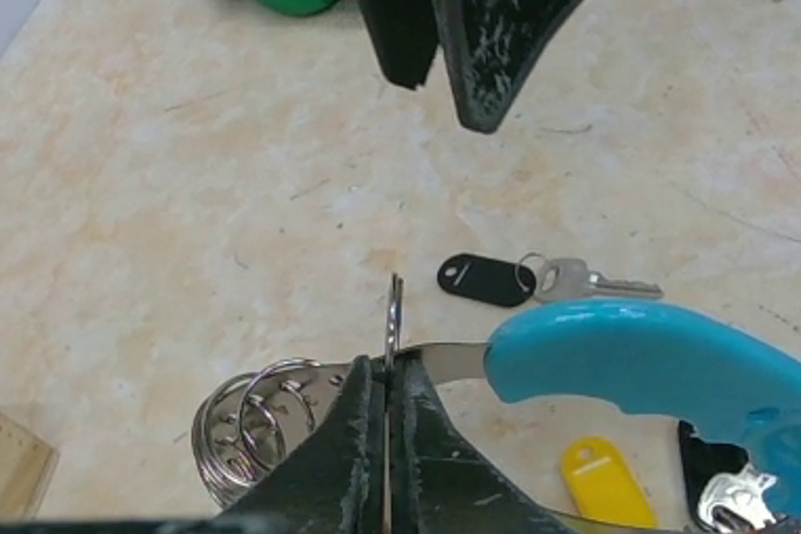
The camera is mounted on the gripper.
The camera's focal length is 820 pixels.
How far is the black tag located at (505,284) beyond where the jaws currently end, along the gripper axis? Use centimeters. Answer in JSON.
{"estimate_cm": 15}
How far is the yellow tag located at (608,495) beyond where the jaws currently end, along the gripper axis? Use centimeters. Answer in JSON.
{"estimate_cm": 5}
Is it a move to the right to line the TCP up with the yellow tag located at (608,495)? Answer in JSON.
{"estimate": true}
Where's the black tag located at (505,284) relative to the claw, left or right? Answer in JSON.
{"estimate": "right"}
